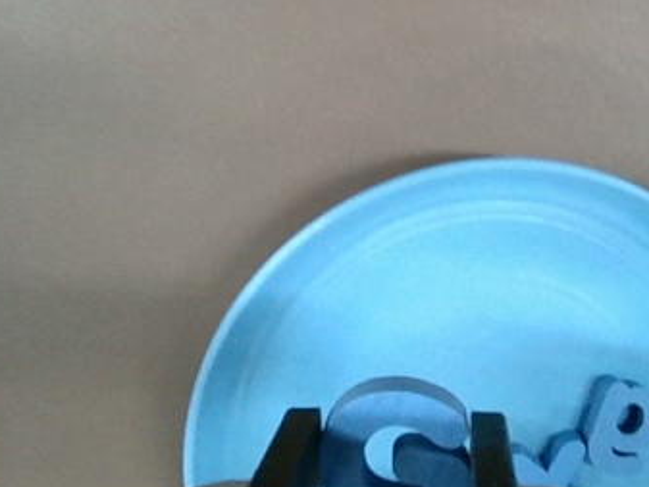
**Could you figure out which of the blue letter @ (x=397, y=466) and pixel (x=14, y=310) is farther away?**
pixel (x=14, y=310)

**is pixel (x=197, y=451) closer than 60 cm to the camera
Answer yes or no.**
yes

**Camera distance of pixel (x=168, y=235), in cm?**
25.5

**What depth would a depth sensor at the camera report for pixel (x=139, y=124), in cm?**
24.7

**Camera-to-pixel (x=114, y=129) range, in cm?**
24.8

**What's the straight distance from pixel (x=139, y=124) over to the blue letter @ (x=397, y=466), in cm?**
14.5

